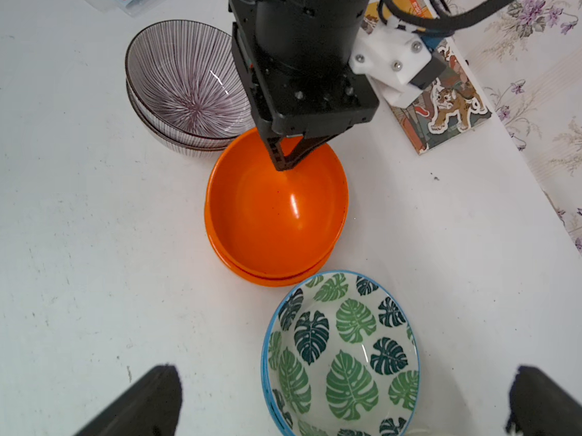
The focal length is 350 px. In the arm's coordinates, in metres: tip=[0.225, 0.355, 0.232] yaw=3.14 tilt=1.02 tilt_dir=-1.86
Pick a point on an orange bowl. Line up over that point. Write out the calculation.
Orange bowl: pixel (274, 215)
Going straight down, the gripper lands at: (222, 386)
Gap right in the picture ~ 0.020 m
Gap up in the picture ~ 0.125 m
Picture right, in the arm's axes = (cos(yaw), sin(yaw)) = (cos(3.14), sin(3.14)) = (-1.000, 0.002)
Picture up, in the arm's axes = (-sin(yaw), cos(yaw)) = (-0.002, -1.000)
Move = gap right * picture right + gap up * picture up = 0.020 * (-1.000, 0.002) + 0.125 * (-0.002, -1.000) = (-0.020, -0.125) m
New position = tip + move = (0.225, 0.355) + (-0.020, -0.125) = (0.205, 0.230) m
Length of the move = sqrt((-0.020)**2 + (-0.125)**2) = 0.127 m
Lined up already (within 0.02 m)? 0.127 >= 0.02, so no
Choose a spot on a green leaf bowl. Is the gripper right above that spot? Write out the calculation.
Green leaf bowl: pixel (340, 346)
Going straight down, the gripper lands at: (222, 386)
Gap right in the picture ~ 0.091 m
Gap up in the picture ~ 0.029 m
Picture right, in the arm's axes = (cos(yaw), sin(yaw)) = (cos(3.14), sin(3.14)) = (-1.000, 0.002)
Picture up, in the arm's axes = (-sin(yaw), cos(yaw)) = (-0.002, -1.000)
Move = gap right * picture right + gap up * picture up = 0.091 * (-1.000, 0.002) + 0.029 * (-0.002, -1.000) = (-0.091, -0.029) m
New position = tip + move = (0.225, 0.355) + (-0.091, -0.029) = (0.134, 0.326) m
Length of the move = sqrt((-0.091)**2 + (-0.029)**2) = 0.096 m
Lined up (within 0.02 m)? 0.096 >= 0.02, so no
